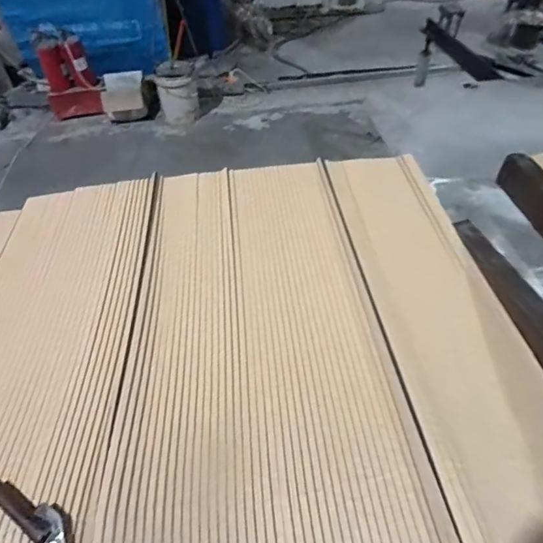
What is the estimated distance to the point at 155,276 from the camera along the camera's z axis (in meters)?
0.742

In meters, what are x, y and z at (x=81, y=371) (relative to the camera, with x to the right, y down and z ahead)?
(-0.296, 0.156, 0.612)

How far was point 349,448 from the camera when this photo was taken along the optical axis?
1.690 feet

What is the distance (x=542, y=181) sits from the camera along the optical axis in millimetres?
875

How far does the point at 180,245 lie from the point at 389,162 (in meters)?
0.544

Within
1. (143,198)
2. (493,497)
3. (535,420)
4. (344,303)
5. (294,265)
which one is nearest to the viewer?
(493,497)

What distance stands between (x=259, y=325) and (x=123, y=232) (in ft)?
1.235

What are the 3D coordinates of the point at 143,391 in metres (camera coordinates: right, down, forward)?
(-0.190, 0.179, 0.580)

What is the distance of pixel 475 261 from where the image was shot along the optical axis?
0.719 m

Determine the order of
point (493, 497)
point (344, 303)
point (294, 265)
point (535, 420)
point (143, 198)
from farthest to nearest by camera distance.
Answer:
point (143, 198) > point (294, 265) > point (344, 303) > point (535, 420) > point (493, 497)

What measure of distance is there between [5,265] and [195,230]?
38.6 cm

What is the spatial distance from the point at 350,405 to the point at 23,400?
492 millimetres

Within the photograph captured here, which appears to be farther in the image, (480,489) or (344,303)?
(344,303)

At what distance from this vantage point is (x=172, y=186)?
92.4cm

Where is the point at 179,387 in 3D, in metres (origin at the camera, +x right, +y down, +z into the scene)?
(-0.140, 0.177, 0.591)

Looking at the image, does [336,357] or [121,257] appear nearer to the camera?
[336,357]

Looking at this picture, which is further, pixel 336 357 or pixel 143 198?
pixel 143 198

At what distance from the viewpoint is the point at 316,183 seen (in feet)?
3.030

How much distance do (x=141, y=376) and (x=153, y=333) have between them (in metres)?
0.081

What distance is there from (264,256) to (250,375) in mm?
262

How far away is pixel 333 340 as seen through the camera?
642 mm

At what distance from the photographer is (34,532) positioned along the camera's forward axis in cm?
44.5

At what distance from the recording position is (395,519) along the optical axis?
1.487ft
